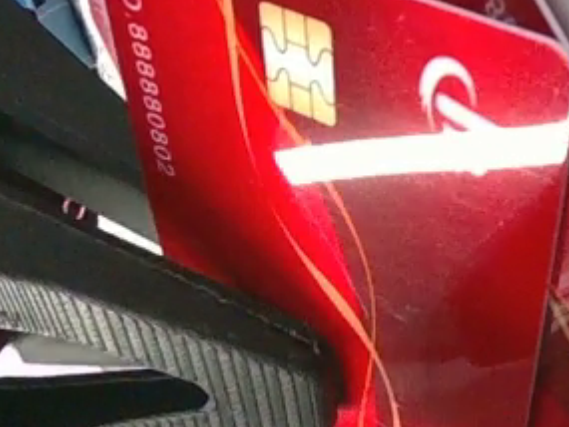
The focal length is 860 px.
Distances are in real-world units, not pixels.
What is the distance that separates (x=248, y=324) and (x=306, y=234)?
14 millimetres

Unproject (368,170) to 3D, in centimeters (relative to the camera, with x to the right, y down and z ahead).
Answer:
(0.8, -0.4, 8.3)

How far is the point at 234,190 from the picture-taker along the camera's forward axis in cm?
10.1

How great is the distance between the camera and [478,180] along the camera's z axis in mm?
73

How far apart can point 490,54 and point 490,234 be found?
0.67 inches

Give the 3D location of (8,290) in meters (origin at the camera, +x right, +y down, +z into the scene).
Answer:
(-0.030, 0.009, 0.100)

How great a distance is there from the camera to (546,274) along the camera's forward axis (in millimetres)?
72

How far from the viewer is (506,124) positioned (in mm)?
68

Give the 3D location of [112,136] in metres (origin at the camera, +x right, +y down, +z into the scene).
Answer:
(-0.022, -0.010, 0.116)

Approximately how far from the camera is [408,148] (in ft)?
0.254

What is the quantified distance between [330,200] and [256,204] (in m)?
0.013

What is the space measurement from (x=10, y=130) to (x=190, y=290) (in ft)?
0.116

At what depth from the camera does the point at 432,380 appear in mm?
91

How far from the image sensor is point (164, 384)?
0.383ft

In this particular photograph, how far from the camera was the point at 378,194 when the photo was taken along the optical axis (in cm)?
8.4

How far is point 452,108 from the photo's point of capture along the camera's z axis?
7.2 cm

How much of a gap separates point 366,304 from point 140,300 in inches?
1.03
